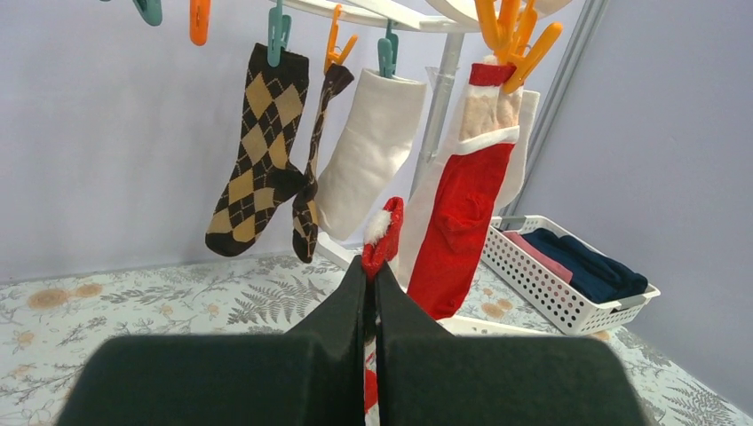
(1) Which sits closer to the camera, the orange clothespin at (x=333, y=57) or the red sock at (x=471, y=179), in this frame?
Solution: red sock
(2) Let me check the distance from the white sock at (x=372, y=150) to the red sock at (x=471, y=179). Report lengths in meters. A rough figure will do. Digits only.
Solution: 0.18
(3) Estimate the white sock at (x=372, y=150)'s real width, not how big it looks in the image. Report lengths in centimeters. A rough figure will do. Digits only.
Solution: 8
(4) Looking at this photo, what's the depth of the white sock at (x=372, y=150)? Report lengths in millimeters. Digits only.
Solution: 476
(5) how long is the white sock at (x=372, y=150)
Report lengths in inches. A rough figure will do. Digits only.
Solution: 9
